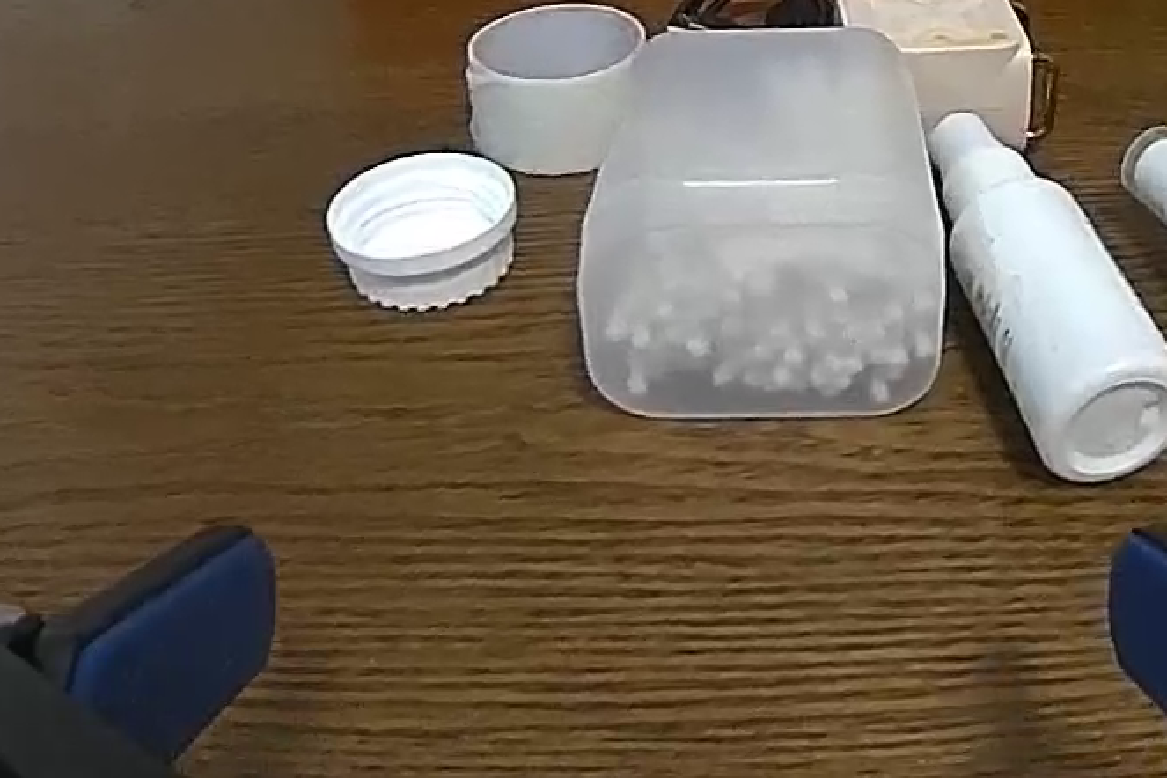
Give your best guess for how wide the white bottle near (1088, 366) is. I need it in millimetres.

27 mm.

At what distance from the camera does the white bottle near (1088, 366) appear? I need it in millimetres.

215 mm.

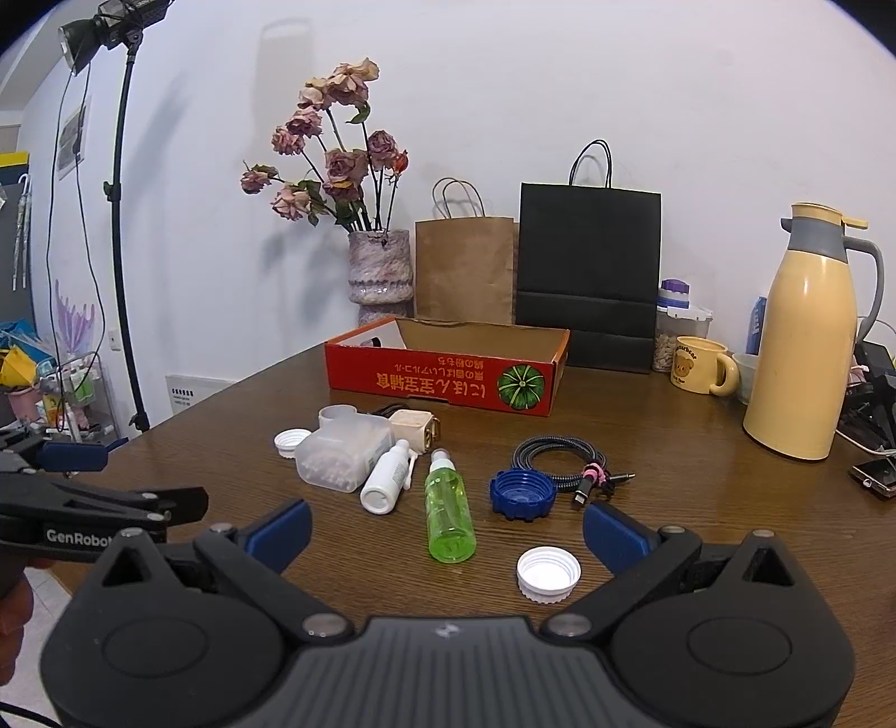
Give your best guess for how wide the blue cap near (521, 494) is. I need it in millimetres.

52 mm.

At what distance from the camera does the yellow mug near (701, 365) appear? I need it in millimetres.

594 mm.

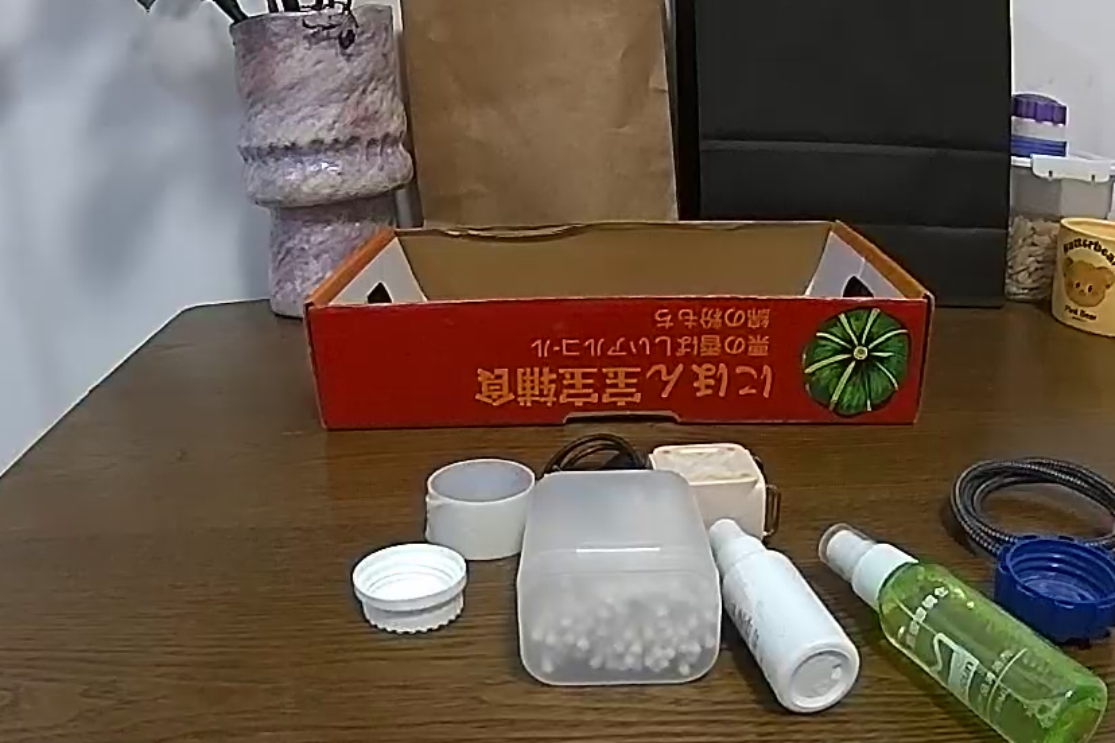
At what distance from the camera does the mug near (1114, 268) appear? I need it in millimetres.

643 mm.

